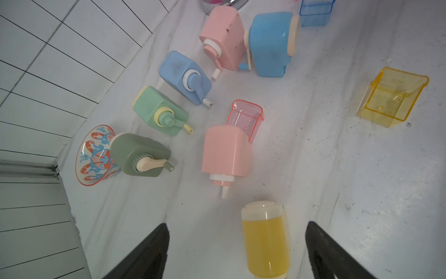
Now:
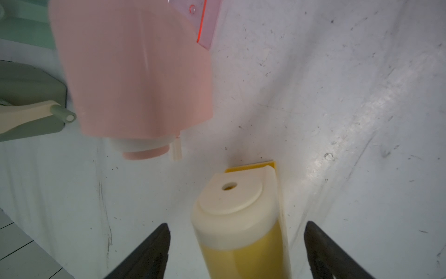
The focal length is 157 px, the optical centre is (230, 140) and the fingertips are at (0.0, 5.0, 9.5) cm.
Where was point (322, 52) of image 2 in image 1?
[305, 151]
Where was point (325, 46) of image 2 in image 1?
[306, 149]
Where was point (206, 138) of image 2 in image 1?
[243, 189]
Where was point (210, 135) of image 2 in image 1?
[246, 188]
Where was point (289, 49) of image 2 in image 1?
[289, 148]
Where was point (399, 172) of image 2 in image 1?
[358, 220]
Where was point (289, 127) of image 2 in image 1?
[291, 187]
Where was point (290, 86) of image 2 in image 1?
[290, 165]
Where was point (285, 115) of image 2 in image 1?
[289, 180]
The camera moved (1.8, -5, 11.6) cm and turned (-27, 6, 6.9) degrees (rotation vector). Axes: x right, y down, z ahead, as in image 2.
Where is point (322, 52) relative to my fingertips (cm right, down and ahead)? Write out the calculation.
In image 1: (305, 151)
Lens distortion: small
With the camera's turn undone = (305, 151) rotated by (27, -6, -6.9) degrees = (288, 66)
Parallax in x = 288 − 322 = -34 px
Pixels from centre = 288 − 230 = 58 px
Depth = (focal length × move right − pixels from centre × move ahead) / parallax = (157 × 1.8 − 58 × 11.6) / (-34) = (282.6 − 672.8) / (-34) = -390.2 / (-34) = 11.5 cm
Right of the camera ≈ 6.7 cm
Down from the camera ≈ -6.0 cm
From the fingertips = (right, down, depth) − fingertips = (6.7, -6.0, 11.5) − (0.0, 5.0, 9.5) = (6.7, -11.0, 2.0) cm
Is that point where the fingertips would close? no
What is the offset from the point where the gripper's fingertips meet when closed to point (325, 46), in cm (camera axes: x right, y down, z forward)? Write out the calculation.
In image 1: (306, 149)
Lens distortion: small
With the camera's turn undone = (306, 149) rotated by (27, -6, -6.9) degrees = (289, 63)
Parallax in x = 289 − 325 = -36 px
Pixels from centre = 289 − 230 = 59 px
Depth = (focal length × move right − pixels from centre × move ahead) / parallax = (157 × 1.8 − 59 × 11.6) / (-36) = (282.6 − 684.4) / (-36) = -401.8 / (-36) = 11.2 cm
Right of the camera ≈ 6.8 cm
Down from the camera ≈ -6.3 cm
From the fingertips = (right, down, depth) − fingertips = (6.8, -6.3, 11.2) − (0.0, 5.0, 9.5) = (6.8, -11.3, 1.7) cm
Is that point where the fingertips would close? no
